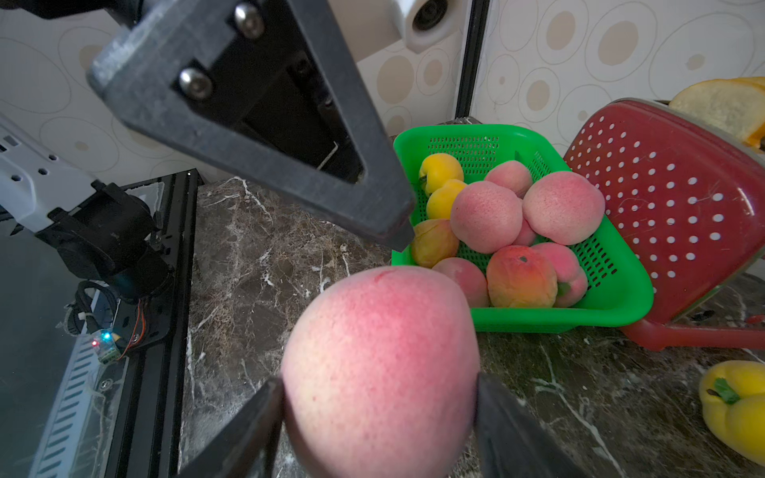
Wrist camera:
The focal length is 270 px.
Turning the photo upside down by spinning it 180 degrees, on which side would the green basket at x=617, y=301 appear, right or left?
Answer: Left.
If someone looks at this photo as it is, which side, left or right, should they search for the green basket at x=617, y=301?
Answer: Right.
